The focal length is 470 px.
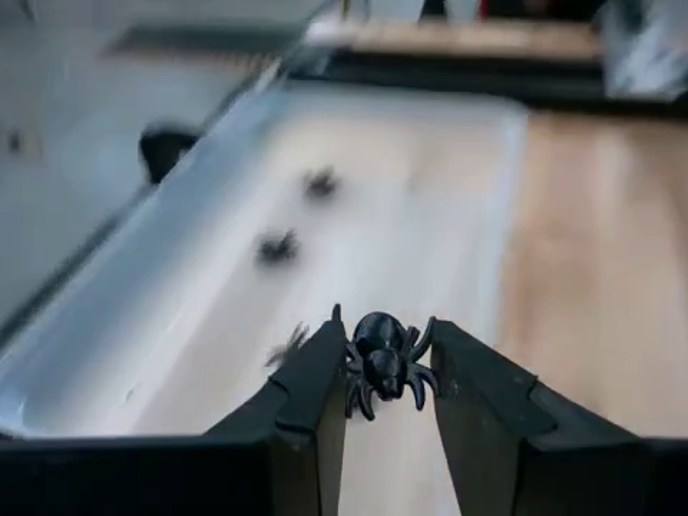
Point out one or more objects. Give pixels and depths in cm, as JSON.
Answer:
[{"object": "black spider", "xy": [384, 356], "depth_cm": 10.1}]

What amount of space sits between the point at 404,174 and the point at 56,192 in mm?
1940

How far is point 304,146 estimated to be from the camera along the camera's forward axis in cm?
35.7

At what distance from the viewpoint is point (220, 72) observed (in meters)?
2.449

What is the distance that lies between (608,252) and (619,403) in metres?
0.100

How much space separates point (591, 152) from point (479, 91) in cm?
10.7

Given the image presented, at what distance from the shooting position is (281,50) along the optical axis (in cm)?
254.6

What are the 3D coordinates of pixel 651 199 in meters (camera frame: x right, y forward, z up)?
(0.205, 0.305, 0.039)

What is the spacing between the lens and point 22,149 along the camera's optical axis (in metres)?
2.128

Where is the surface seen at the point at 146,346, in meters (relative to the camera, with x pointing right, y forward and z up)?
(-0.109, 0.255, -0.049)

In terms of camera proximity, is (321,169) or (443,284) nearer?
(443,284)

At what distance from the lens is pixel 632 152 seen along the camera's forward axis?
341 mm

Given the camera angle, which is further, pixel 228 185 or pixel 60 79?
pixel 60 79

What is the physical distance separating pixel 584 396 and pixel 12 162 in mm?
2480

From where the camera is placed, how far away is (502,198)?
0.319m

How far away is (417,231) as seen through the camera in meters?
0.303

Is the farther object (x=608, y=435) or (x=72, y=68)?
(x=72, y=68)

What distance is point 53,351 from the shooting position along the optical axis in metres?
0.200
